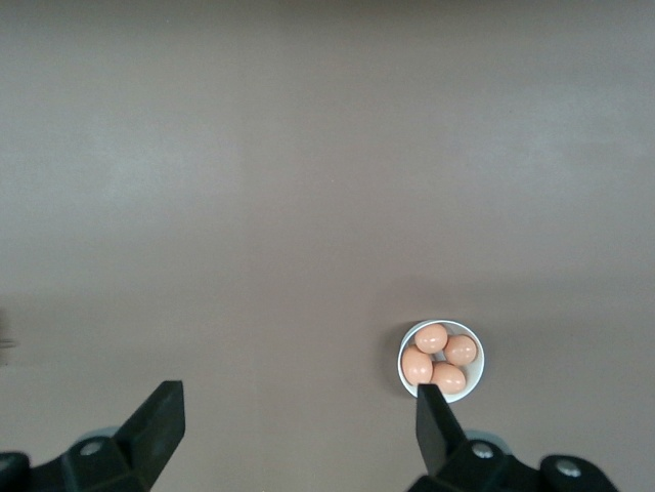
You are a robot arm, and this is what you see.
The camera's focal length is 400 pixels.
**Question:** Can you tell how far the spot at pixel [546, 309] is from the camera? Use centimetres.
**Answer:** 57.7

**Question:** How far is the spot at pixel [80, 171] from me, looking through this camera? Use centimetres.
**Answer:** 55.1

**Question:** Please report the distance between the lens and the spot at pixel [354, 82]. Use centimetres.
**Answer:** 54.2

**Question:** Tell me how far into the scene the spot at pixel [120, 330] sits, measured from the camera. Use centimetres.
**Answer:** 57.6

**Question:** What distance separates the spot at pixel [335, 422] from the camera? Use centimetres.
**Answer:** 59.3

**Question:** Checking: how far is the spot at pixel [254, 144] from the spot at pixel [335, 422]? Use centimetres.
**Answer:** 42.4

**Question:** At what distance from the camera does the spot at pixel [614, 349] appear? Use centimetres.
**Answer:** 58.5

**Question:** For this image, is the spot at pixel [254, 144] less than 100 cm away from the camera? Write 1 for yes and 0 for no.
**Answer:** 1

